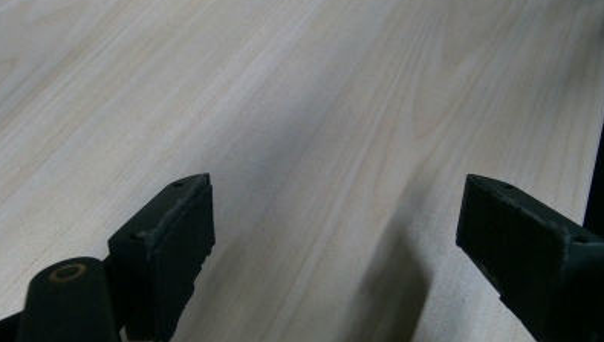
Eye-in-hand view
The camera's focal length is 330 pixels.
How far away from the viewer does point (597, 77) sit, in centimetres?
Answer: Looks like 15.0 cm.
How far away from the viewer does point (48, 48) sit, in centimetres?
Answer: Looks like 15.0 cm.
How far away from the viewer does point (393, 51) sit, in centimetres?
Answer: Looks like 15.4 cm.
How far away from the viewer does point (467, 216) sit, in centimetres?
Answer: Looks like 9.0 cm.
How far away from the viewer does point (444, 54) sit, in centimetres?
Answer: Looks like 15.4 cm.
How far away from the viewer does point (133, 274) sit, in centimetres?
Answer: Looks like 6.3 cm.
